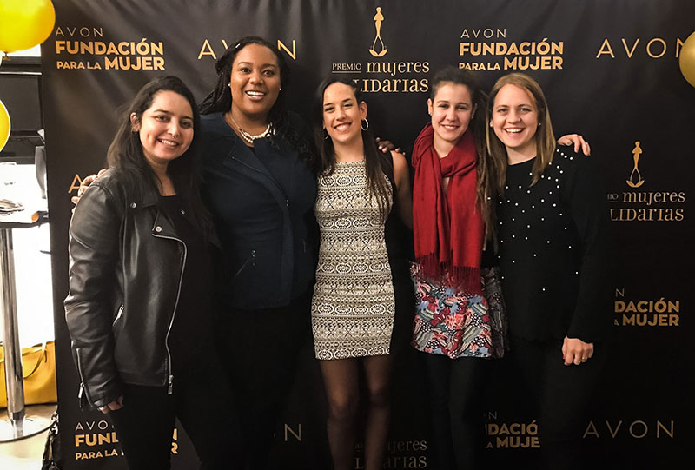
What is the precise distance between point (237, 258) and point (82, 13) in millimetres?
1274

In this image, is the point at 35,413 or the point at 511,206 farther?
the point at 35,413

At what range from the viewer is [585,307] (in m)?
2.26

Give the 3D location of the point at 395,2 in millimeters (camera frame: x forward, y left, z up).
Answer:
(2652, -216, 1041)

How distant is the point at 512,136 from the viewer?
2352mm

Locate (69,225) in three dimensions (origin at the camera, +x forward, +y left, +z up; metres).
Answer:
(2.65, 1.25, 0.04)

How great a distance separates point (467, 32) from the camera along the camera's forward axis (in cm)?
267

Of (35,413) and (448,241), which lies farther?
(35,413)

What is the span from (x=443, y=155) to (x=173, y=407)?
1.47 metres

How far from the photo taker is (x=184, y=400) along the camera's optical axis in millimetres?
2211

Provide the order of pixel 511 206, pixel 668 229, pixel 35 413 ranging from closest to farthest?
pixel 511 206
pixel 668 229
pixel 35 413

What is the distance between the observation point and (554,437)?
92.7 inches

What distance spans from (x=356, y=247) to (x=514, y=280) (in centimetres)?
65

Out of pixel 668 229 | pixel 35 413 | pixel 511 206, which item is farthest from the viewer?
pixel 35 413

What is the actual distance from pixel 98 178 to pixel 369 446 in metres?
1.58

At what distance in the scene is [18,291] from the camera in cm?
353

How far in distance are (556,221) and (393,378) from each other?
101 cm

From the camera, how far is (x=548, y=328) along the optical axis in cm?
234

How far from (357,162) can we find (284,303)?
0.66 meters

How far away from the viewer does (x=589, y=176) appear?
88.6 inches

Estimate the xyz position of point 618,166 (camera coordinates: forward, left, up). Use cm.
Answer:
(274, -125, 32)

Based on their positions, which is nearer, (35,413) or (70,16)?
(70,16)

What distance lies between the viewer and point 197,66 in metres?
2.64
